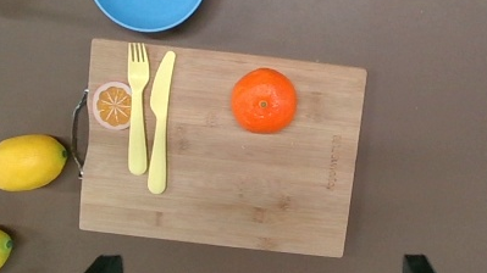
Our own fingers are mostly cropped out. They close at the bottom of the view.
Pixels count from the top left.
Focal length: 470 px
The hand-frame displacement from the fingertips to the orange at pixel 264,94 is 23 millimeters to the left, 24 millimeters up and 351 millimeters forward.
